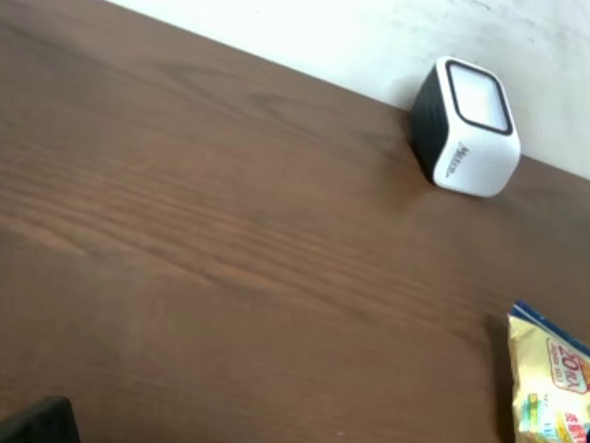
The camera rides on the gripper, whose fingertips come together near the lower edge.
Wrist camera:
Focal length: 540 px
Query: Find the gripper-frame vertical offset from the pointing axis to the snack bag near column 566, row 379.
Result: 5.7 in down
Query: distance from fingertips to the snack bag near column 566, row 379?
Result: 10.7 in
